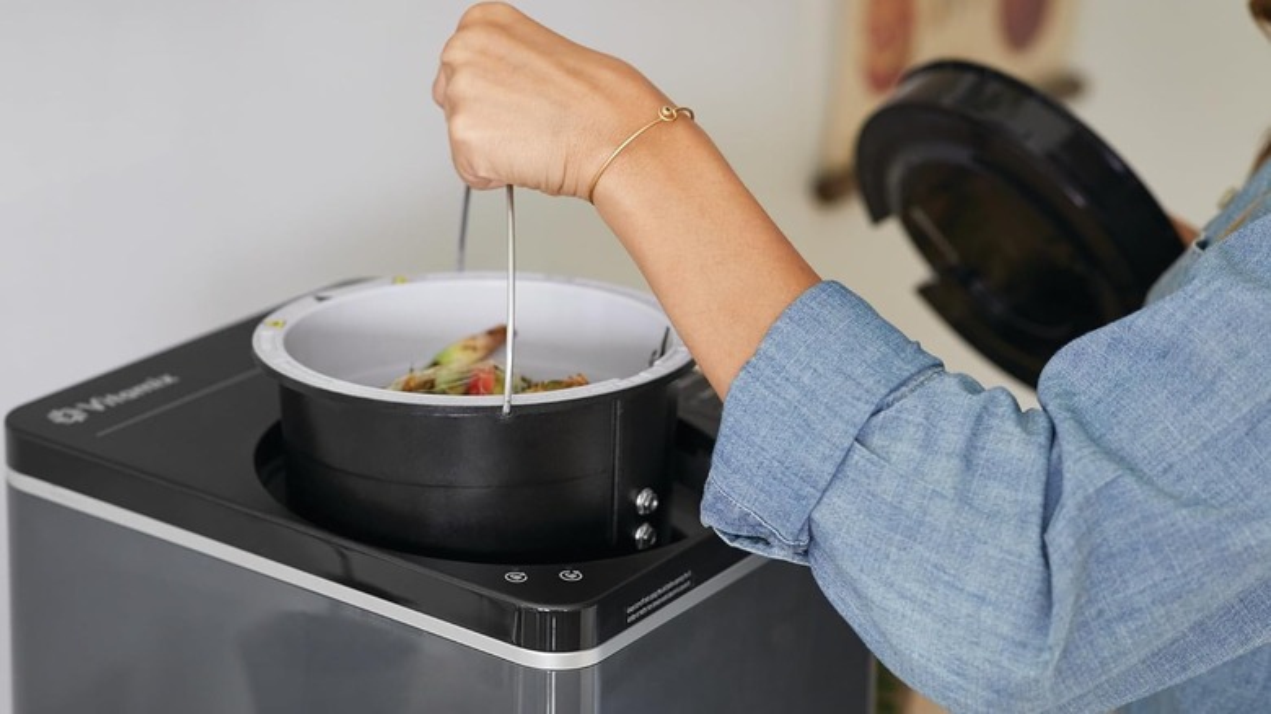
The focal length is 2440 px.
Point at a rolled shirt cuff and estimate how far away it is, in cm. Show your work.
Position in the image: (802, 416)
Endpoints: (730, 540), (867, 305)
Size in the image = √((867 - 730)² + (540 - 305)²) = 272 px
True size ≈ 12.2 cm
Depth = focal length × true size / size in the image = 2440 × 12.2 / 272 = 109.4 cm
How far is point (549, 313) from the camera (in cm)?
136.9
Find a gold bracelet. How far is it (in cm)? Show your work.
Position in the image: (660, 119)
Endpoints: (587, 189), (685, 106)
Size in the image = √((685 - 587)² + (189 - 106)²) = 128 px
True size ≈ 6.0 cm
Depth = focal length × true size / size in the image = 2440 × 6.0 / 128 = 114.4 cm
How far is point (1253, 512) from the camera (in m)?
1.05
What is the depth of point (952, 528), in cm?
106.6
